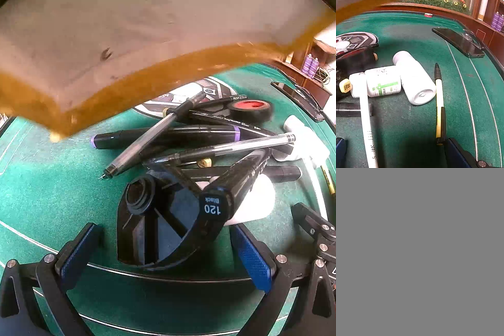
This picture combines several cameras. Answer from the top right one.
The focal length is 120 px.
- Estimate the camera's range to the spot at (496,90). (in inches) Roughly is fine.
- It's roughly 8 inches from the lens.
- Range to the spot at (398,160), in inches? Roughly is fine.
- Around 4 inches.
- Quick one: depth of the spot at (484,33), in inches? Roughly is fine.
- The camera is 44 inches from the spot at (484,33).
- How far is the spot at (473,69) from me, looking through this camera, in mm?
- Depth: 227 millimetres.
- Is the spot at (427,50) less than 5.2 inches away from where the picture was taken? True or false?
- false
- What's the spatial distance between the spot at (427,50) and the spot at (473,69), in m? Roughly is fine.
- The distance is about 0.10 metres.
